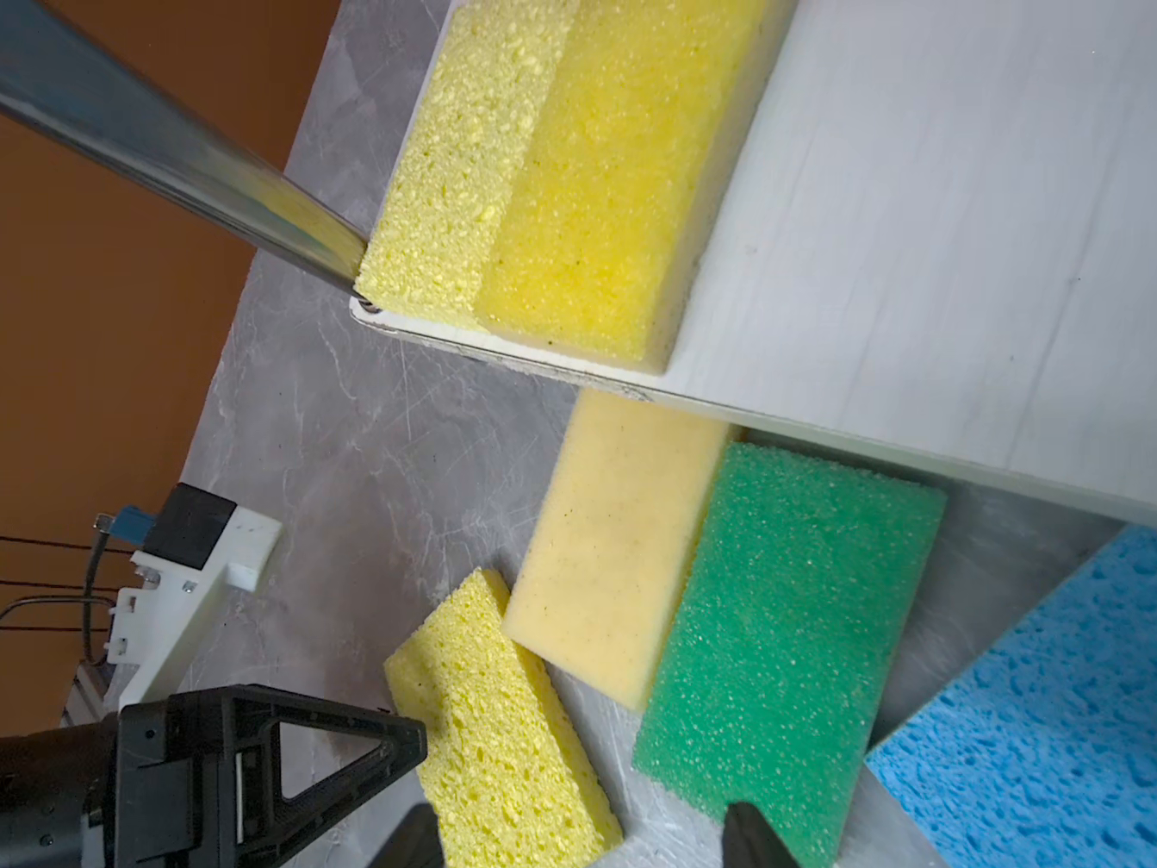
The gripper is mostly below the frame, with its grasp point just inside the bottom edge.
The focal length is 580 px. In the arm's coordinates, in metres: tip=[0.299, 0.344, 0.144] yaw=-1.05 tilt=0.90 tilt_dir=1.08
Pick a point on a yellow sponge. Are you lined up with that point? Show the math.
Yellow sponge: pixel (510, 784)
Where the gripper would land if lowered vertically: (768, 751)
Gap right in the image: about -0.109 m
Gap up in the image: about -0.019 m
Image right, in the arm's axes = (cos(yaw), sin(yaw)) = (cos(-1.05), sin(-1.05)) = (0.498, -0.867)
Image up, in the arm's axes = (-sin(yaw), cos(yaw)) = (0.867, 0.498)
Move = gap right * image right + gap up * image up = -0.109 * (0.498, -0.867) + (-0.019) * (0.867, 0.498) = (-0.071, 0.085) m
Target = tip + move = (0.299, 0.344) + (-0.071, 0.085) = (0.228, 0.429) m
Distance to move = sqrt((-0.071)^2 + 0.085^2) = 0.111 m
Lined up (within 0.02 m)? 0.111 >= 0.02, so no
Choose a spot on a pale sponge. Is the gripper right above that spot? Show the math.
Pale sponge: pixel (602, 579)
Where the gripper would land if lowered vertically: (768, 751)
Gap right in the image: about -0.060 m
Gap up in the image: about 0.055 m
Image right, in the arm's axes = (cos(yaw), sin(yaw)) = (cos(-1.05), sin(-1.05)) = (0.498, -0.867)
Image up, in the arm's axes = (-sin(yaw), cos(yaw)) = (0.867, 0.498)
Move = gap right * image right + gap up * image up = -0.060 * (0.498, -0.867) + 0.055 * (0.867, 0.498) = (0.018, 0.079) m
Target = tip + move = (0.299, 0.344) + (0.018, 0.079) = (0.317, 0.423) m
Distance to move = sqrt(0.018^2 + 0.079^2) = 0.081 m
Lined up (within 0.02 m)? 0.081 >= 0.02, so no
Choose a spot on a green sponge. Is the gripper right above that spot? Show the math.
Green sponge: pixel (815, 544)
Where the gripper would land if lowered vertically: (768, 751)
Gap right in the image: about 0.020 m
Gap up in the image: about 0.060 m
Image right, in the arm's axes = (cos(yaw), sin(yaw)) = (cos(-1.05), sin(-1.05)) = (0.498, -0.867)
Image up, in the arm's axes = (-sin(yaw), cos(yaw)) = (0.867, 0.498)
Move = gap right * image right + gap up * image up = 0.020 * (0.498, -0.867) + 0.060 * (0.867, 0.498) = (0.062, 0.013) m
Target = tip + move = (0.299, 0.344) + (0.062, 0.013) = (0.361, 0.357) m
Distance to move = sqrt(0.062^2 + 0.013^2) = 0.063 m
Lined up (within 0.02 m)? 0.063 >= 0.02, so no
